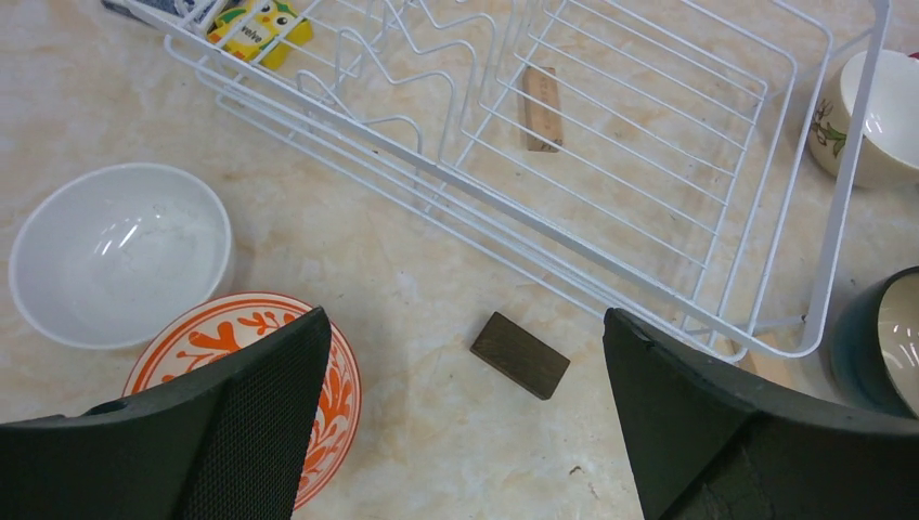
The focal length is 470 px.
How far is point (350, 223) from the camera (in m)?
0.336
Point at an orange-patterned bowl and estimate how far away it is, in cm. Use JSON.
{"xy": [206, 335], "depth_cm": 25.3}
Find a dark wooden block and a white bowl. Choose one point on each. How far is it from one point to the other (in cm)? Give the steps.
Dark wooden block: pixel (520, 355), depth ≈ 30.4 cm
White bowl: pixel (119, 255), depth ≈ 29.2 cm
Gap in the image plane ≈ 26.2 cm
Depth gap = 30.4 - 29.2 = 1.2 cm
Distance = sqrt(gap in the image plane^2 + depth gap^2) = sqrt(26.2^2 + 1.2^2) = 26.2 cm
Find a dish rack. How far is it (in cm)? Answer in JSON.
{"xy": [846, 184], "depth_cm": 26.1}
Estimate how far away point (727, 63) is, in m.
0.410
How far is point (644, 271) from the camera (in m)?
0.354
